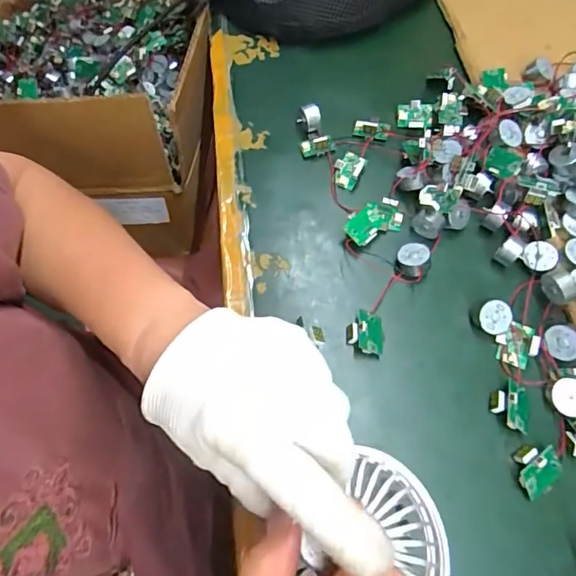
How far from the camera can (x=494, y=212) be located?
38.0cm

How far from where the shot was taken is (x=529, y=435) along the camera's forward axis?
342 mm

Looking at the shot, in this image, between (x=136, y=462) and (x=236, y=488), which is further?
(x=136, y=462)

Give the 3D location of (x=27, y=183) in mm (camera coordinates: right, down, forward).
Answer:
(-177, -74, 323)

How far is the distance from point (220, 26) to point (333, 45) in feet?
0.386

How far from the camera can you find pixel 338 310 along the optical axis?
1.212 ft

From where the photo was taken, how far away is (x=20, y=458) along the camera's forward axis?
226 millimetres

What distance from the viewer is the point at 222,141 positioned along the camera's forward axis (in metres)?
0.415

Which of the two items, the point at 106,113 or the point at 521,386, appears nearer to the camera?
the point at 521,386

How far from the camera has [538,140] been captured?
404 millimetres

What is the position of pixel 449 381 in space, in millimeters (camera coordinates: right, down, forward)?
(111, 59, 354)

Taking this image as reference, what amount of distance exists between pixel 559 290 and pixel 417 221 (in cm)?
10.8

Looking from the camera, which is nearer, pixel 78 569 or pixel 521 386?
pixel 78 569

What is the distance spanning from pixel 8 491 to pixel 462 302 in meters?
0.298

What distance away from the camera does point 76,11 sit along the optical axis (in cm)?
60.0

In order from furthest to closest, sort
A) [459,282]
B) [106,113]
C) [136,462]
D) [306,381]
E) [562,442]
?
[106,113], [459,282], [562,442], [136,462], [306,381]

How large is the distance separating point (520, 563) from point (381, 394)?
0.119 metres

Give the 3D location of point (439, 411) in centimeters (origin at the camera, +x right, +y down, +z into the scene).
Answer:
(10.1, 7.8, 34.7)

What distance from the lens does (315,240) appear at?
1.267 feet

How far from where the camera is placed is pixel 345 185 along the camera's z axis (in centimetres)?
40.2

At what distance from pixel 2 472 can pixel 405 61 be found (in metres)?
0.446

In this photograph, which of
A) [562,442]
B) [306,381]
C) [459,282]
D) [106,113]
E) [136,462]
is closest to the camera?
[306,381]

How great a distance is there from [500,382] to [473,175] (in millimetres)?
157
